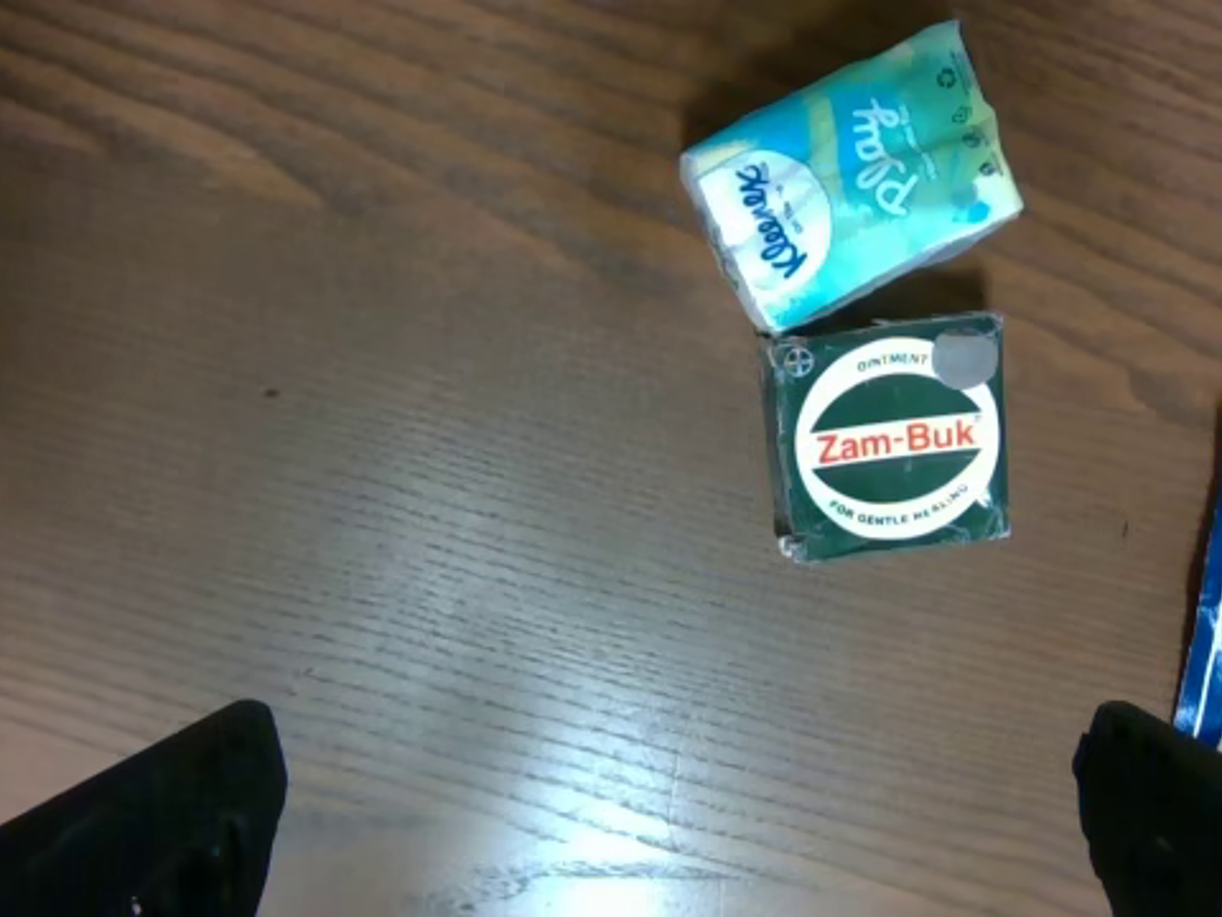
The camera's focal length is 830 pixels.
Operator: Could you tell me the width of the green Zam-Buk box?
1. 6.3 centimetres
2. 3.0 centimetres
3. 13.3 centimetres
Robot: 1. 6.3 centimetres
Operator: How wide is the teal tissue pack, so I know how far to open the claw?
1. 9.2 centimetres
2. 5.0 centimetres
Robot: 2. 5.0 centimetres
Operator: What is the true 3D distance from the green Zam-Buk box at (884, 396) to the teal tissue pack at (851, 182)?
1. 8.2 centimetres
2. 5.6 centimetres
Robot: 2. 5.6 centimetres
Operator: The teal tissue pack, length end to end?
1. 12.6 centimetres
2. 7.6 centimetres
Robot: 2. 7.6 centimetres
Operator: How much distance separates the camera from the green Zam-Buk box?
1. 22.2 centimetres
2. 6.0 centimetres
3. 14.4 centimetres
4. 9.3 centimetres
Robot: 1. 22.2 centimetres
